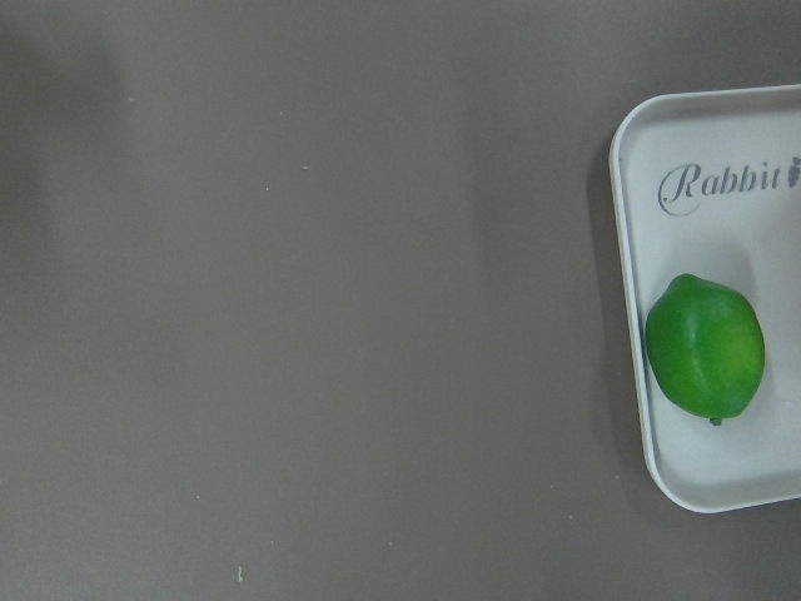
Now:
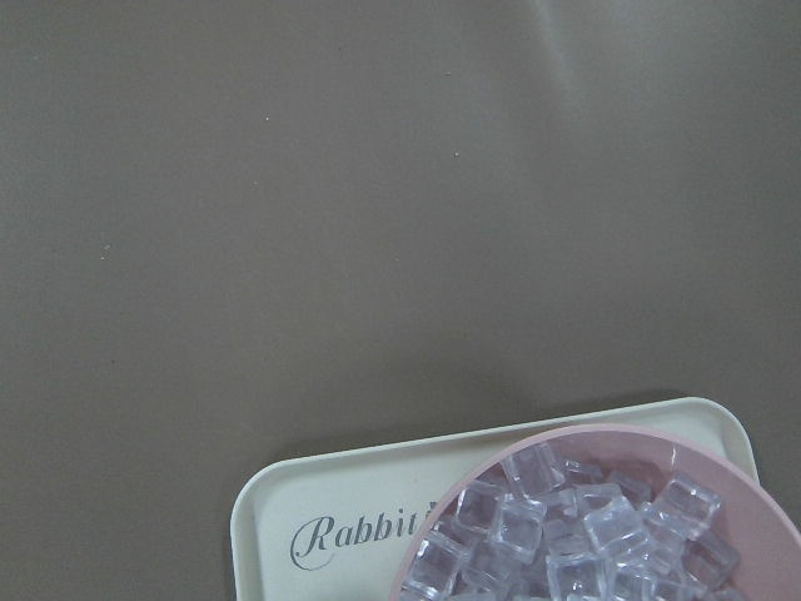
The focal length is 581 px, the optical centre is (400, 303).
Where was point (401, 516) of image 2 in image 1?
[765, 169]
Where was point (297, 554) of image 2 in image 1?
[664, 199]
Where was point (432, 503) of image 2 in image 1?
[795, 159]
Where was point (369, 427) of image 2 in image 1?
[730, 79]
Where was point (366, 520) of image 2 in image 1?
[731, 170]
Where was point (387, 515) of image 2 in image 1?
[752, 167]
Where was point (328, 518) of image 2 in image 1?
[695, 166]
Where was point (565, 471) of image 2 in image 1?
out of view
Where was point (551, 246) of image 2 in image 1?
out of view
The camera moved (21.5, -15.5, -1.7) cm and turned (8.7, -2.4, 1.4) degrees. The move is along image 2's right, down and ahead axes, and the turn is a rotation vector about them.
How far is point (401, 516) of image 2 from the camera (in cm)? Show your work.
Same point in image 1: (765, 169)
Lens distortion: small
With the camera's turn undone = (765, 169) rotated by (-8.7, 2.4, -1.4) degrees = (788, 248)
Parallax in x = 788 − 401 = 387 px
Pixels from centre = 788 − 400 = 388 px
Depth = (focal length × move right − pixels from centre × move ahead) / parallax = (581 × 21.5 − 388 × (-1.7)) / 387 = (12491.5 − (-659.6)) / 387 = 13151.1 / 387 = 34.0 cm
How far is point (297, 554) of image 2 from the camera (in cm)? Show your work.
Same point in image 1: (664, 199)
Lens distortion: small
With the camera's turn undone = (664, 199) rotated by (-8.7, 2.4, -1.4) degrees = (688, 280)
Parallax in x = 688 − 297 = 391 px
Pixels from centre = 688 − 400 = 288 px
Depth = (focal length × move right − pixels from centre × move ahead) / parallax = (581 × 21.5 − 288 × (-1.7)) / 391 = (12491.5 − (-489.6)) / 391 = 12981.1 / 391 = 33.2 cm
